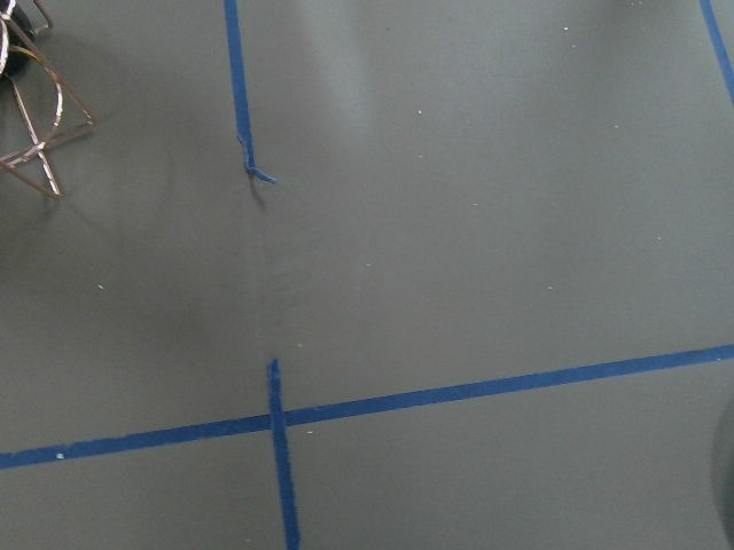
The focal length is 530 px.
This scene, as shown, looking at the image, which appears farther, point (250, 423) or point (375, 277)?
point (375, 277)

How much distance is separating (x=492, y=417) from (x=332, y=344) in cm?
11.9

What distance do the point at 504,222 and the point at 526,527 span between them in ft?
0.681

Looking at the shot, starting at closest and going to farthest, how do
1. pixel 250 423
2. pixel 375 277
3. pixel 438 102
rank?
pixel 250 423 < pixel 375 277 < pixel 438 102

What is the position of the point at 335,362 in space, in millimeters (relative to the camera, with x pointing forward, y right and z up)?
(359, -22, -57)

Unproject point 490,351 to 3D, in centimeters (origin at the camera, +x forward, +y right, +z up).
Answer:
(36.9, 8.5, -5.1)

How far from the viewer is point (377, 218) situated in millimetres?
384

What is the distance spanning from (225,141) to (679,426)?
378 mm

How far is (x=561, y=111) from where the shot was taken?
0.414 metres

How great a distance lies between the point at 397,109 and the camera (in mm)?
404

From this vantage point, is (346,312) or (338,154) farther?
(338,154)

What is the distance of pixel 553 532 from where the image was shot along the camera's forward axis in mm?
346

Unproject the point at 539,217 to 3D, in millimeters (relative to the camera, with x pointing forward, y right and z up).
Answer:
(394, 127, 45)

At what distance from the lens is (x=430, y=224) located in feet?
1.266

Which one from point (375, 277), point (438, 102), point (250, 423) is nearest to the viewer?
point (250, 423)

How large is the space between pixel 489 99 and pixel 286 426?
285 mm

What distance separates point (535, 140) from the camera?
0.407 meters

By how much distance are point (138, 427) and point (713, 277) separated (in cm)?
41.8

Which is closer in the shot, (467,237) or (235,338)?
(235,338)

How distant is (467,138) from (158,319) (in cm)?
25.7

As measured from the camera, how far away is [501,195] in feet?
1.296

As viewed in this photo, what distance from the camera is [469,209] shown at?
391 millimetres

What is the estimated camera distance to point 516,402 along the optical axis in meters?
0.363
